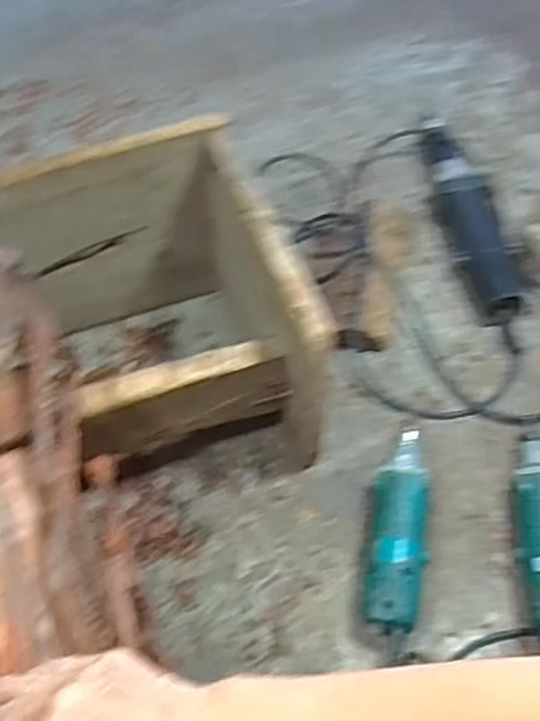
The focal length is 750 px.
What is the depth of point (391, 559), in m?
0.689
